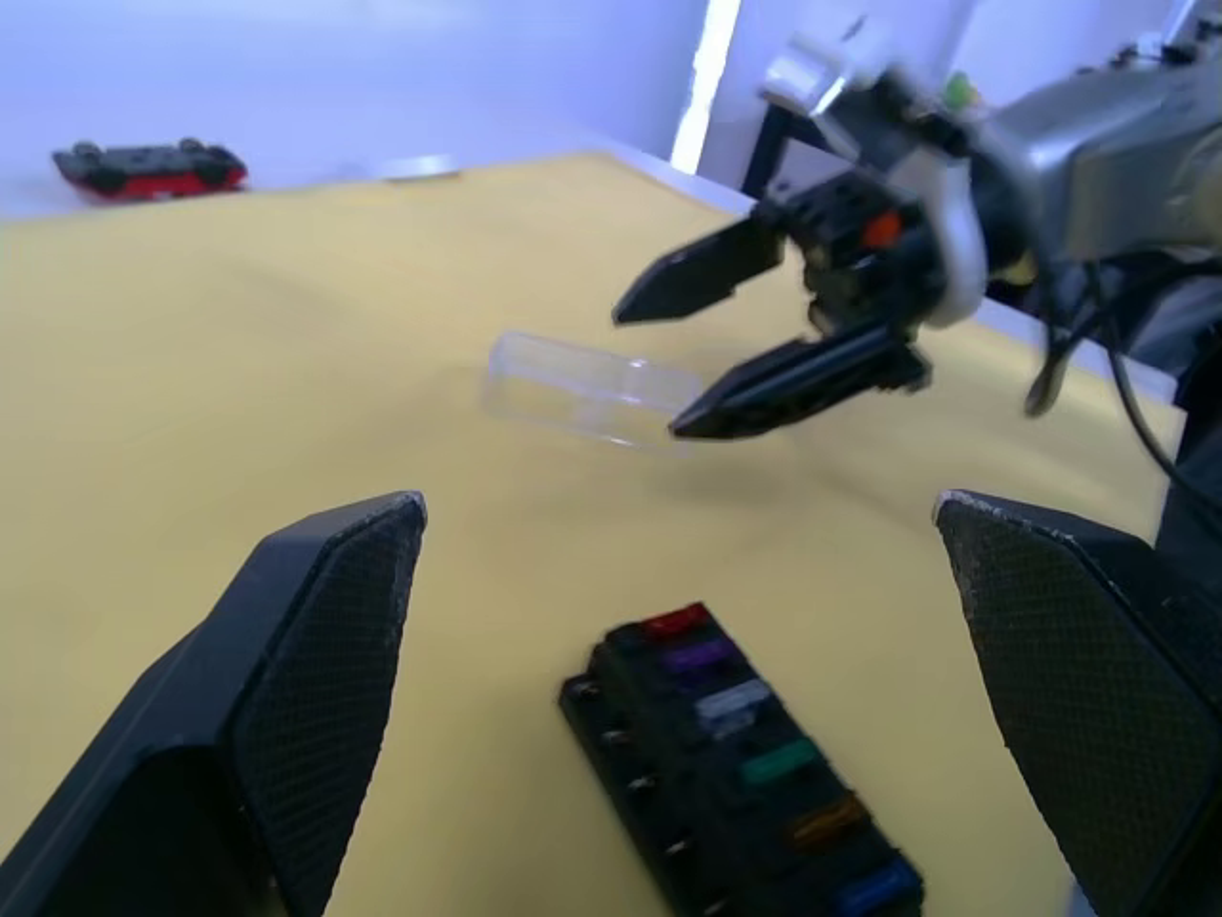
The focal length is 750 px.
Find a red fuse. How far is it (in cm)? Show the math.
Location: (669, 625)
Endpoints: (647, 633), (706, 613)
Apparent size = √((706 - 647)² + (633 - 613)²) = 62 px
Real size ≈ 1.8 cm
Distance from the camera = focal length × real size / apparent size = 750 × 1.8 / 62 = 21.8 cm
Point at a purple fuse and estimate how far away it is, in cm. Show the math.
Location: (694, 658)
Endpoints: (666, 664), (734, 646)
Apparent size = √((734 - 666)² + (664 - 646)²) = 70 px
Real size ≈ 2.0 cm
Distance from the camera = focal length × real size / apparent size = 750 × 2.0 / 70 = 21.4 cm
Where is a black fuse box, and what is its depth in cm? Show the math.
Location: (736, 810)
Endpoints: (649, 864), (807, 738)
Apparent size = √((807 - 649)² + (864 - 738)²) = 202 px
Real size ≈ 4.9 cm
Distance from the camera = focal length × real size / apparent size = 750 × 4.9 / 202 = 18.2 cm
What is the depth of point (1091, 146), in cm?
26.0
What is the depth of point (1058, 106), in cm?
27.0
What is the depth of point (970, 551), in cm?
9.5
